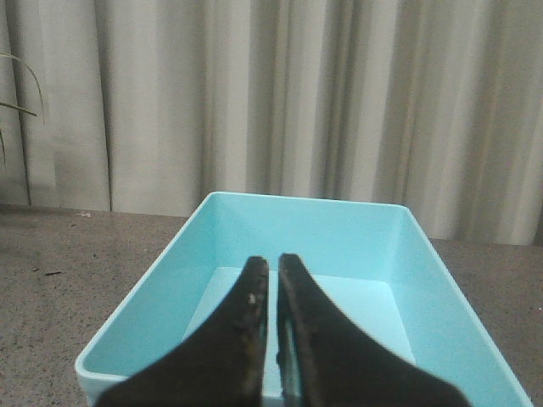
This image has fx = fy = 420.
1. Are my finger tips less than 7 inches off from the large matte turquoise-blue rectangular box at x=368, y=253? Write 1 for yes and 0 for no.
0
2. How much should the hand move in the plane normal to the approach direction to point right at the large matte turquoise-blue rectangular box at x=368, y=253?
right by 4.9 inches, down by 7.4 inches
